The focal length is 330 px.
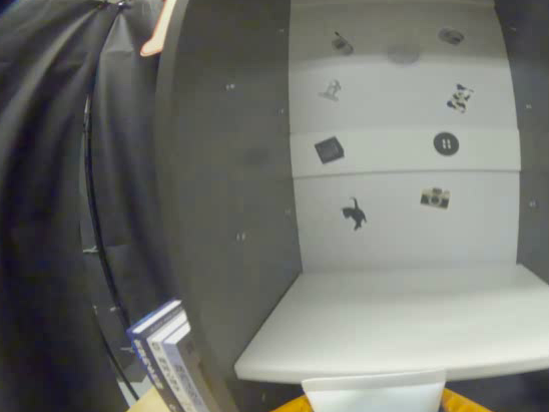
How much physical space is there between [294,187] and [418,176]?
0.600 ft

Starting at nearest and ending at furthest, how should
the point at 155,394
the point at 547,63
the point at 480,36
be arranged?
the point at 547,63 → the point at 480,36 → the point at 155,394

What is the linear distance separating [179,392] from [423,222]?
20.12 inches

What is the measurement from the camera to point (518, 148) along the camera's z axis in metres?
0.39

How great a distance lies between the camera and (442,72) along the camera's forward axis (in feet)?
1.38

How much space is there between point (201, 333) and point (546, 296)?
36.2cm

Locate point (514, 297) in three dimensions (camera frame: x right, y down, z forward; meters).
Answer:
(0.262, 0.110, 0.279)

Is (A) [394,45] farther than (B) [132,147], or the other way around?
(B) [132,147]

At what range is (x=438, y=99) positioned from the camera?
423mm

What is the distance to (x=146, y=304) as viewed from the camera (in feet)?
2.26

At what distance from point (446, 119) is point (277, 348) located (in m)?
0.41

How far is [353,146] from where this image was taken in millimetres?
464

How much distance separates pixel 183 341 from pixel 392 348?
341 mm

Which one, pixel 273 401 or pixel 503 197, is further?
pixel 503 197

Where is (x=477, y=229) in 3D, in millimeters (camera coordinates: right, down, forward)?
(293, 30, 414)

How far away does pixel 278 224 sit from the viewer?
416 millimetres

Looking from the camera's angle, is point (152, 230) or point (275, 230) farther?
point (152, 230)

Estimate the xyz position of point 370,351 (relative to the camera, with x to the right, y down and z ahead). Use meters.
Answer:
(0.075, 0.138, 0.239)

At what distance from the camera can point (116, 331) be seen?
72.4cm

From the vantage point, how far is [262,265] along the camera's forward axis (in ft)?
1.16

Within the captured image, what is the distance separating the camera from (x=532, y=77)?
31.5 centimetres

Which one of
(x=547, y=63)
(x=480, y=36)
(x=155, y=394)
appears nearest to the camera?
(x=547, y=63)

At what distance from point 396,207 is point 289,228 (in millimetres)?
158
